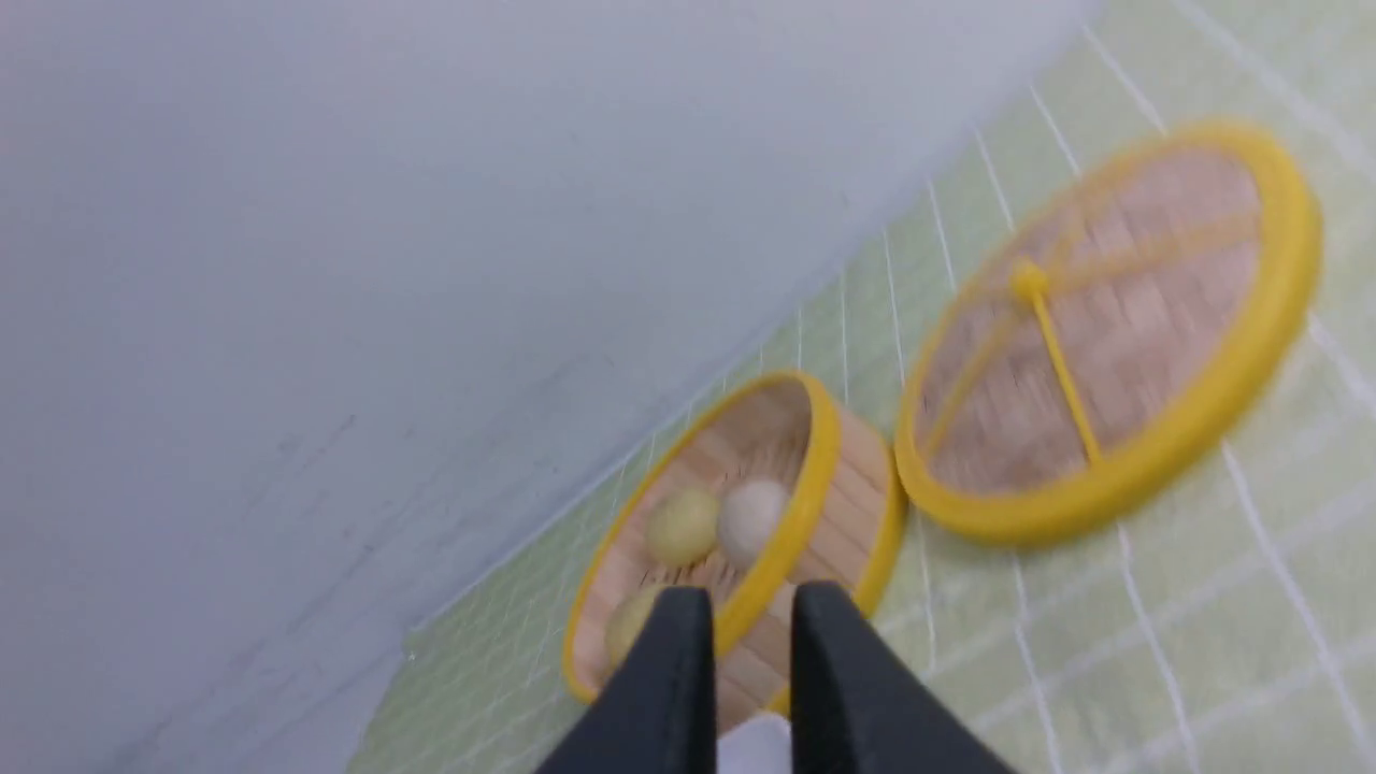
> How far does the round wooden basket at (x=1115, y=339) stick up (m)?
0.042
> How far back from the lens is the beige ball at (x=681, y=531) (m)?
0.585
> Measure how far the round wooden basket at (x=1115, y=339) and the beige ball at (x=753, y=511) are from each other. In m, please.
0.205
